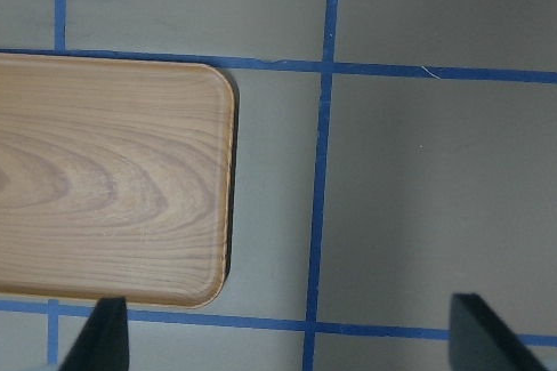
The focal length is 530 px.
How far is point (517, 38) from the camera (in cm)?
46.9
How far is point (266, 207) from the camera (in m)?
0.489
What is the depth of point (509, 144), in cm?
47.6
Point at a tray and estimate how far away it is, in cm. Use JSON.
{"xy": [56, 175], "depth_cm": 49.3}
